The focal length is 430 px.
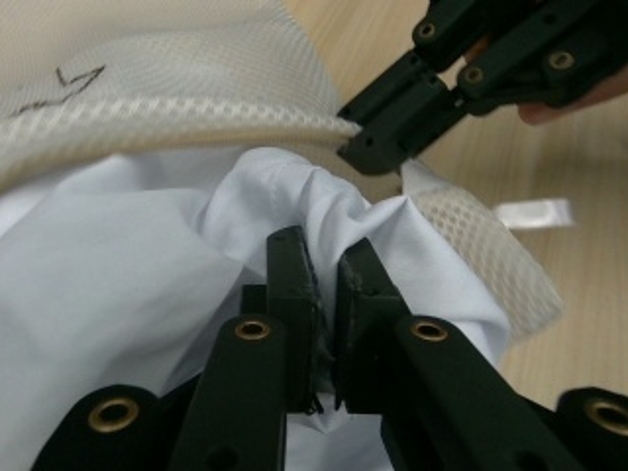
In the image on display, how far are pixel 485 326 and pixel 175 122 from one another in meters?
0.08

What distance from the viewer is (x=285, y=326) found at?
0.07 meters

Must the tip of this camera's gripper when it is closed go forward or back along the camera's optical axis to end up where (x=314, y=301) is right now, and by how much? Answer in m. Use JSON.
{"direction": "back", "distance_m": 0.036}

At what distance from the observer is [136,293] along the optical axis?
9.6 cm

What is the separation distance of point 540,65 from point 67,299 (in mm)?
146

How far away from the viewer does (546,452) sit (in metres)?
0.05

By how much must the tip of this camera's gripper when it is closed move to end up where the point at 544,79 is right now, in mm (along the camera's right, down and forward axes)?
(67, -52, 18)

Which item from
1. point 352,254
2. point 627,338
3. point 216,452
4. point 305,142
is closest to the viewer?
point 216,452

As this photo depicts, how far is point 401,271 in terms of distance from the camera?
95 millimetres

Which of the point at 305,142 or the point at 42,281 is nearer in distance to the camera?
the point at 42,281

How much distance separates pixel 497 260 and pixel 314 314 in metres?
0.10

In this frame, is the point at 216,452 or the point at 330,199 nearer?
the point at 216,452

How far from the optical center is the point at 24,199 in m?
0.10

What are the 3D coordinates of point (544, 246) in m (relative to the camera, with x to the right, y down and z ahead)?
(0.123, 0.006, 0.240)

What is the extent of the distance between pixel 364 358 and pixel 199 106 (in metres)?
0.07

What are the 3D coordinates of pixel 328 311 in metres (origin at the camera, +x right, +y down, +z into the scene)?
(0.003, 0.016, 0.089)

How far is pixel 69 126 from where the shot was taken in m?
0.09

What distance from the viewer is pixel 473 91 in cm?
13.5

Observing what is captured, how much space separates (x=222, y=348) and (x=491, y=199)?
221 mm

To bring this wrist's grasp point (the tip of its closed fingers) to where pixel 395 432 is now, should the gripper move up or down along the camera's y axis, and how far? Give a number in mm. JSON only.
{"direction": "down", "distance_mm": 26}

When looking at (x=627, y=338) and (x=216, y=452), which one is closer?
(x=216, y=452)

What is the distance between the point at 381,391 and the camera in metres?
0.08

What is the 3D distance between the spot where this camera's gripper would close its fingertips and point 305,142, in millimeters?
43

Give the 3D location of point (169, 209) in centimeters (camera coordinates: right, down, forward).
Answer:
(-3.7, -0.7, 10.4)

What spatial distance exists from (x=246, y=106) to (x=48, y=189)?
0.05 metres

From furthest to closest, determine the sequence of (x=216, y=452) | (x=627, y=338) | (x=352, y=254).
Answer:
(x=627, y=338)
(x=352, y=254)
(x=216, y=452)

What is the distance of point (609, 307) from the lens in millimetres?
227
